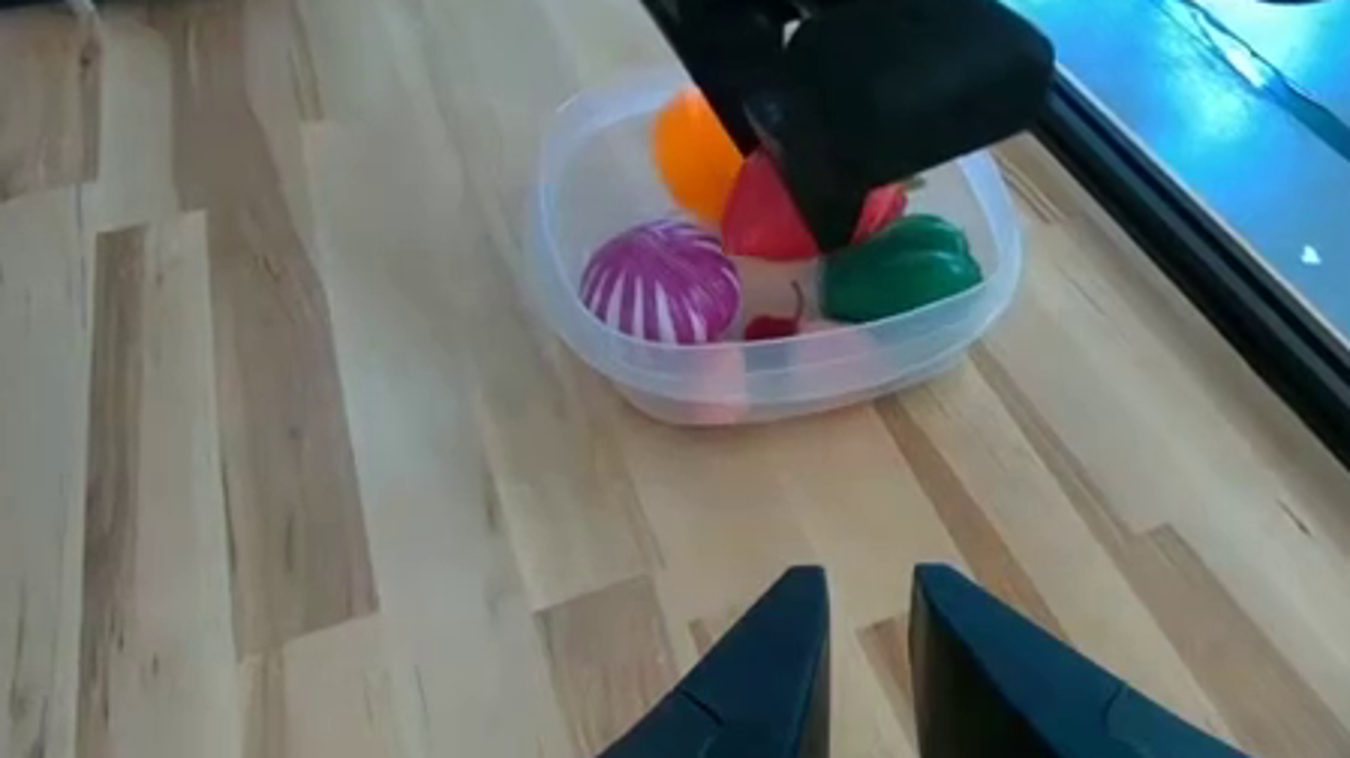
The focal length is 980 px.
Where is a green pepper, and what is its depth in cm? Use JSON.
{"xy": [906, 269], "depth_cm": 34.1}
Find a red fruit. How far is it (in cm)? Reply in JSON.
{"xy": [765, 230], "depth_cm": 34.9}
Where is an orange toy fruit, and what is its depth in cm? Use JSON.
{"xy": [699, 163], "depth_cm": 37.5}
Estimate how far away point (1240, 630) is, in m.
0.300
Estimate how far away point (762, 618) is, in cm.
9.1
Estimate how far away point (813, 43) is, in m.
0.225
